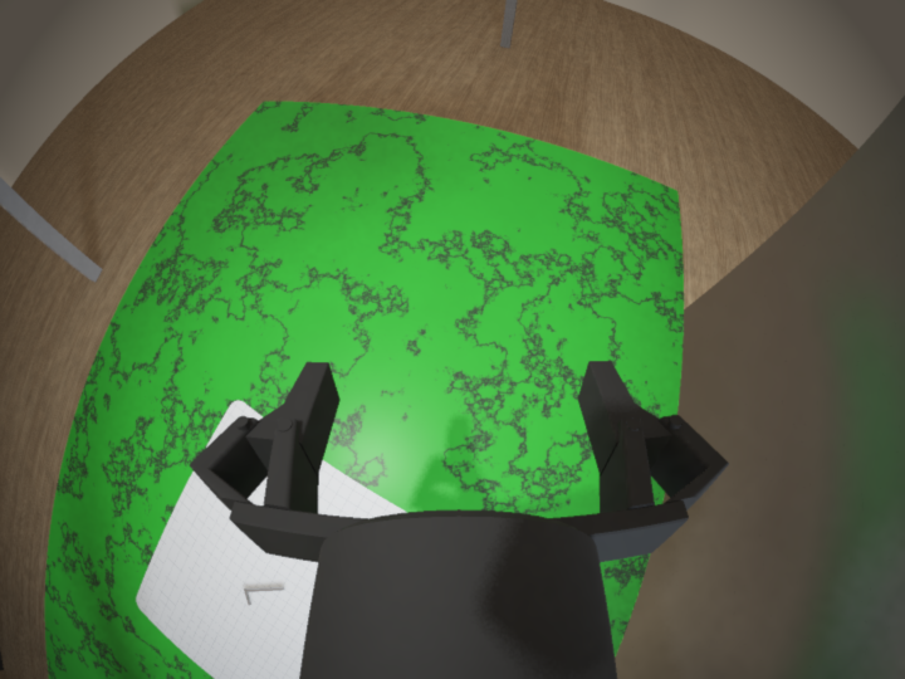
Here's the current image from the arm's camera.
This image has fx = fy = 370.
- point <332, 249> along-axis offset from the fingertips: 25 cm
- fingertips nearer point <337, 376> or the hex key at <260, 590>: point <337, 376>
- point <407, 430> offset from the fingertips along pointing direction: 10 cm
